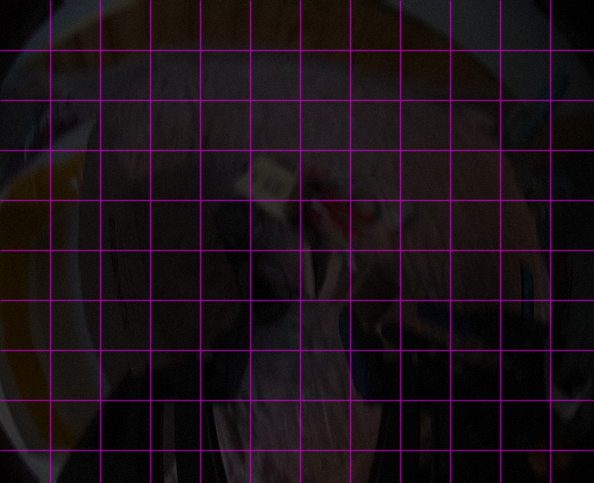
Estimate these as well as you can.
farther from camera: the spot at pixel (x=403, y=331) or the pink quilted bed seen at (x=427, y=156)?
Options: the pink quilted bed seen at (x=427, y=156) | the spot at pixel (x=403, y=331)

the pink quilted bed seen at (x=427, y=156)

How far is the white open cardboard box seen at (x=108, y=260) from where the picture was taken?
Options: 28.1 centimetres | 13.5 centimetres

13.5 centimetres

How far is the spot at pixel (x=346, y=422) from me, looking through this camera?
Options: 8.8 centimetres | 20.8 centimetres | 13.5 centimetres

20.8 centimetres

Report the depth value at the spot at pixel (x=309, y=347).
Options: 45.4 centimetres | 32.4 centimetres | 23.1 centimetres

23.1 centimetres

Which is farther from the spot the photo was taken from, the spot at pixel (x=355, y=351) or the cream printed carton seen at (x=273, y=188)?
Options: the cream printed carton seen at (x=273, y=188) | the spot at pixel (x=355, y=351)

the cream printed carton seen at (x=273, y=188)

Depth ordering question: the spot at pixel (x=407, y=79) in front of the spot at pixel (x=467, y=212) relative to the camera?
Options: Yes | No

No

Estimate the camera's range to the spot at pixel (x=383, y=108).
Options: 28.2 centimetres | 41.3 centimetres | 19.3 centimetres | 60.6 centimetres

41.3 centimetres

